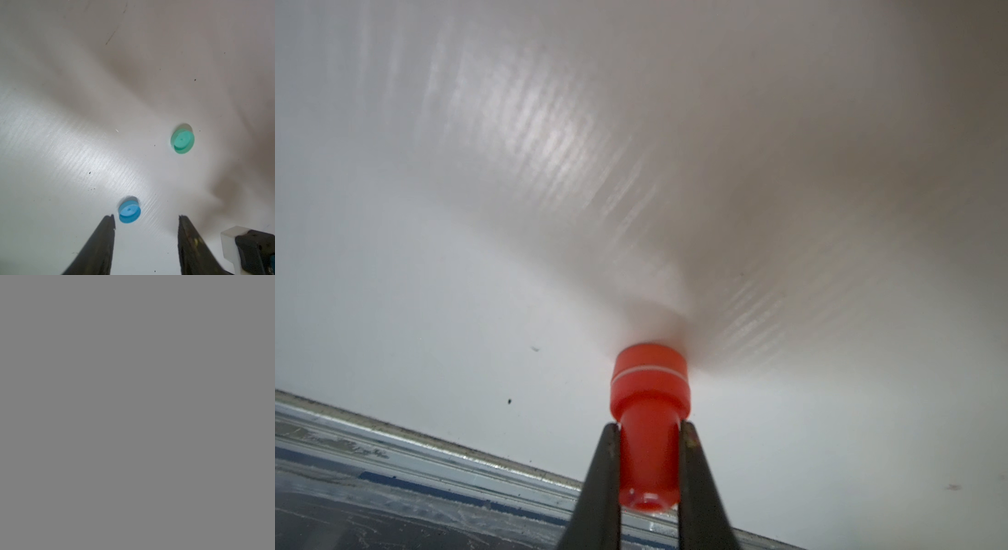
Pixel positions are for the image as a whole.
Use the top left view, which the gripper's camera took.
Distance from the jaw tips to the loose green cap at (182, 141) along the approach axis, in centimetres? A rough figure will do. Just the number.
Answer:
9
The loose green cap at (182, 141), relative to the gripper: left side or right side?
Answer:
right
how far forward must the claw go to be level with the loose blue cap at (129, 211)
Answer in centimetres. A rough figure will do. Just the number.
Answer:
6
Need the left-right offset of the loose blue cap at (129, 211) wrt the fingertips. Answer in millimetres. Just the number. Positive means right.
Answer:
-20
